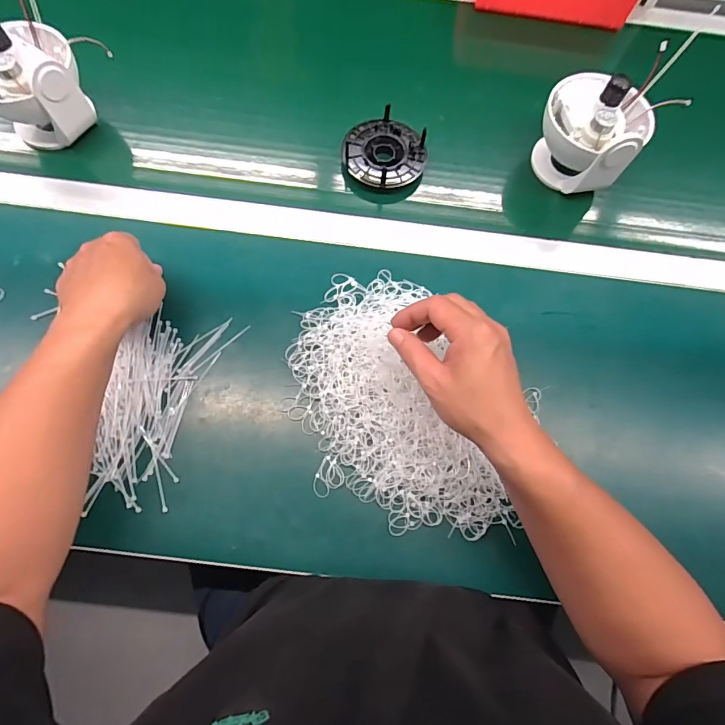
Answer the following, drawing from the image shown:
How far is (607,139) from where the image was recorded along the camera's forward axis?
0.44m

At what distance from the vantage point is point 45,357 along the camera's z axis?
1.037 feet

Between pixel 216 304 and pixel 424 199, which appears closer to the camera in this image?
pixel 216 304

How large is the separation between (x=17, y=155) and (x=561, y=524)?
68.9cm

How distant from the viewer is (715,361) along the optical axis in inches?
17.28

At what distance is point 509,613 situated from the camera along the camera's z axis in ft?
1.15

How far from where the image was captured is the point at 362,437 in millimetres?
410

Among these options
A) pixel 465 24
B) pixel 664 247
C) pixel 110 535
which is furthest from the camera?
pixel 465 24

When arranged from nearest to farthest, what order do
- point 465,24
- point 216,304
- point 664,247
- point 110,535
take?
point 110,535 → point 216,304 → point 664,247 → point 465,24

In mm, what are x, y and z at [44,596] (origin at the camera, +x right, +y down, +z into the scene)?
(-226, 167, 303)

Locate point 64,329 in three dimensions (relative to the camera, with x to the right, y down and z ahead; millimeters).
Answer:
(-234, -26, 333)

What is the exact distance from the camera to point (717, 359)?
1.441 feet

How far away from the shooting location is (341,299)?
458 millimetres

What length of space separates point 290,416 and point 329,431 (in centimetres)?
4.3

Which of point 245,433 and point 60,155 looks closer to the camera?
point 245,433

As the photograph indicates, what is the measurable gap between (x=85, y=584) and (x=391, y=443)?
80.5 centimetres

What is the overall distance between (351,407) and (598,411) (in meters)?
0.26

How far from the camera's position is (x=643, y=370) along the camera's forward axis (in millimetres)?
444

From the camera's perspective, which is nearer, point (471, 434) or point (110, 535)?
point (471, 434)

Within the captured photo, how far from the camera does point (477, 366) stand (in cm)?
30.0

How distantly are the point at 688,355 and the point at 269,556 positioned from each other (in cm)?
46.5

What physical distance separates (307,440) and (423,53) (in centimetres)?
64.8

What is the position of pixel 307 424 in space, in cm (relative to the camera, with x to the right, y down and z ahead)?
(-5.4, 6.2, 42.2)
